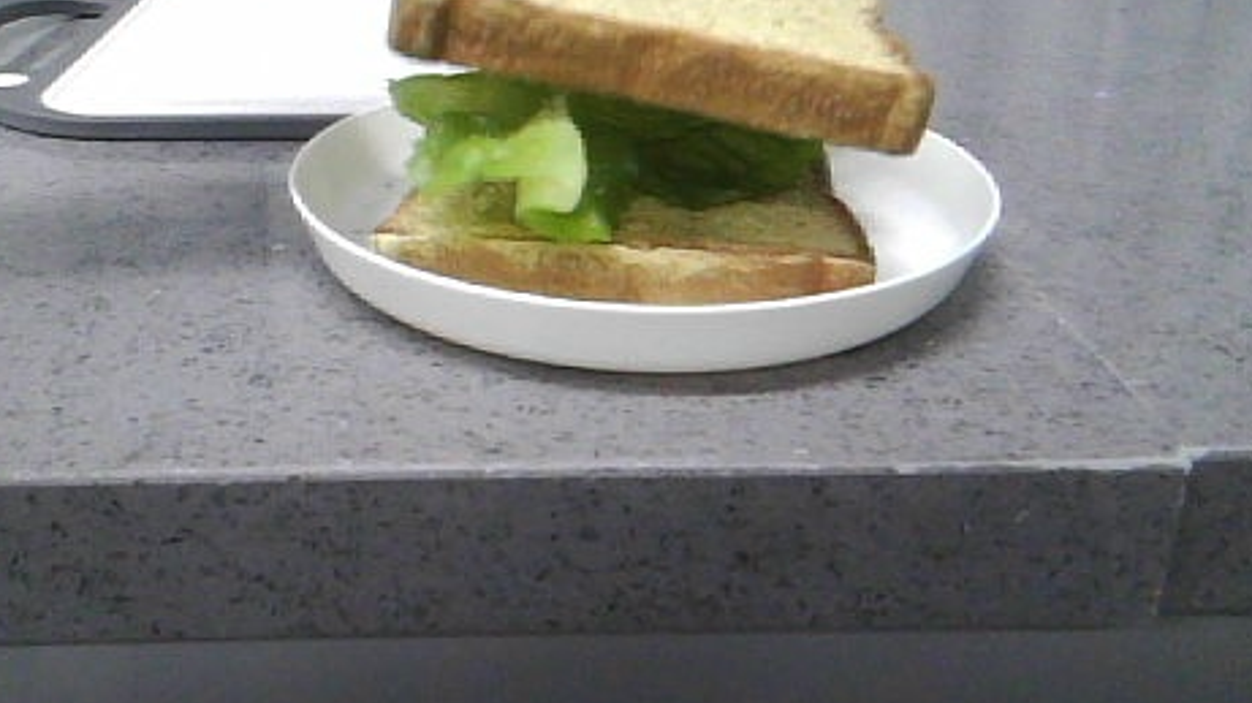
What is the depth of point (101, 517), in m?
0.262
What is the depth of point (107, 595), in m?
0.269
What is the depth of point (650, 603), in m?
0.273
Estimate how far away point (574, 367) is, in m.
0.288
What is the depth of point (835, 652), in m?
0.306
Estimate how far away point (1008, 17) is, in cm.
90.9
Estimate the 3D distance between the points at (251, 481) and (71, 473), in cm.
3.5
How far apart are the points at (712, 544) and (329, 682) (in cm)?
9.6
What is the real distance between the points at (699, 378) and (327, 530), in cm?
8.6
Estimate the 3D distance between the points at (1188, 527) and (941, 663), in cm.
6.4
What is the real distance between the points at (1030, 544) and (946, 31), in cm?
66.9
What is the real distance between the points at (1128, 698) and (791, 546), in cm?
10.9
